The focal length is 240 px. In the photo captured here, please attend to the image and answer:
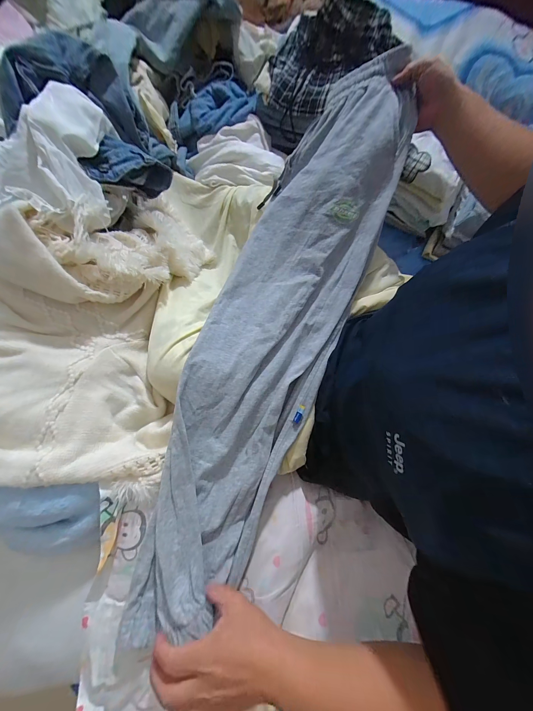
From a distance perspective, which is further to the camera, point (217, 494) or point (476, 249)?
point (217, 494)

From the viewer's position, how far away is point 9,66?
37.1 cm

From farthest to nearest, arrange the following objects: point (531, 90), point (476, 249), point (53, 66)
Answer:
point (531, 90) > point (53, 66) > point (476, 249)

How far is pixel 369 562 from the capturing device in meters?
0.374

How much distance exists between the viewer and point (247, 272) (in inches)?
17.01

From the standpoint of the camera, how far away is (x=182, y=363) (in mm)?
363

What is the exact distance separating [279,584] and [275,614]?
0.109 ft

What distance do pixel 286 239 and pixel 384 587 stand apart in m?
0.564

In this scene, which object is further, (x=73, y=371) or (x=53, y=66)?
(x=53, y=66)

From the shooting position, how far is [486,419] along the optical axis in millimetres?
171

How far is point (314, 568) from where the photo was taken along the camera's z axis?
0.395m

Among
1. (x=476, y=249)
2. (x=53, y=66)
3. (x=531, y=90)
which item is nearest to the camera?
(x=476, y=249)

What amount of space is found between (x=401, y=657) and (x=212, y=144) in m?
0.922

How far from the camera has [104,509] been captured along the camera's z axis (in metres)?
0.313

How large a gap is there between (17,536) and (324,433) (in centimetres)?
43.8

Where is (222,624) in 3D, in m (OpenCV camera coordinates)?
(-0.049, 0.298, 0.271)

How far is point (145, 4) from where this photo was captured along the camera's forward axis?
595 millimetres

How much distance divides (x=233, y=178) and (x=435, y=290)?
534 millimetres

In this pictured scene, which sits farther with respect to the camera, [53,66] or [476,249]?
[53,66]

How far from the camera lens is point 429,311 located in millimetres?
246

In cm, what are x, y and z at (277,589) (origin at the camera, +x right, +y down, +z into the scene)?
(1.6, 34.4, 35.9)

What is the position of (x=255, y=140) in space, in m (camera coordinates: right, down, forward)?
(-0.027, -0.524, 0.597)

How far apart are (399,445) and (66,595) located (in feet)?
1.658
